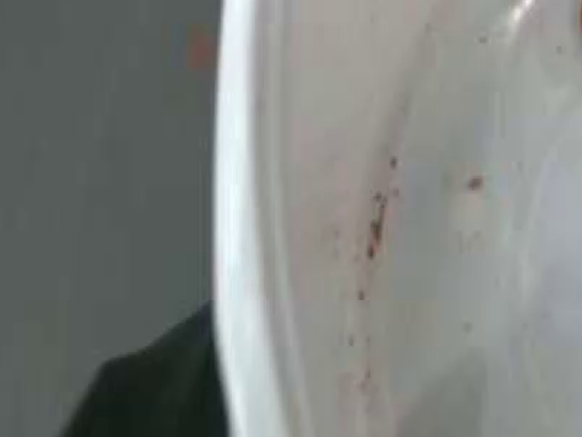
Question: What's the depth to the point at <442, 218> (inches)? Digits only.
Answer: 6.9

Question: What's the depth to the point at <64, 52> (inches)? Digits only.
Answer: 7.4

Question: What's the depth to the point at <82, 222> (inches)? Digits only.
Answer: 6.9

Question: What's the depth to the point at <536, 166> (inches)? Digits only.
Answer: 6.9

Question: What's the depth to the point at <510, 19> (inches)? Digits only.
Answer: 7.3

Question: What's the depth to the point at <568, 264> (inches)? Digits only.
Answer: 6.7

